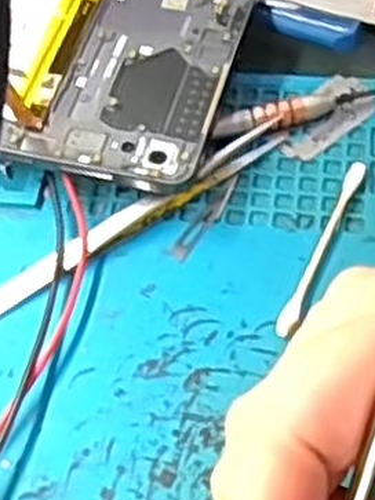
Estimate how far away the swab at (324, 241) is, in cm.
30.3
